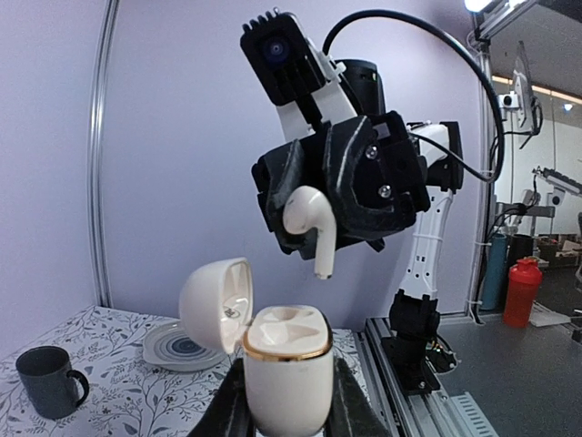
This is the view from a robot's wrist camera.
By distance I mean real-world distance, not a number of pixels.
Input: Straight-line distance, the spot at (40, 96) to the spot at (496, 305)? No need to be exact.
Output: About 50 inches.
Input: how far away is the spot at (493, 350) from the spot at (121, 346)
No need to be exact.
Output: About 31 inches.
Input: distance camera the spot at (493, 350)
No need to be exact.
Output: About 21 inches.
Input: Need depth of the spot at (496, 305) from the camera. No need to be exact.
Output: About 28 inches.
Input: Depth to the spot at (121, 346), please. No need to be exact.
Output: About 22 inches.
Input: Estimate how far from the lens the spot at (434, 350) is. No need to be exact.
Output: About 22 inches.
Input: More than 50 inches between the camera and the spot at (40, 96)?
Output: No.
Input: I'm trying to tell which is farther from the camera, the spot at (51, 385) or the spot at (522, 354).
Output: The spot at (522, 354).
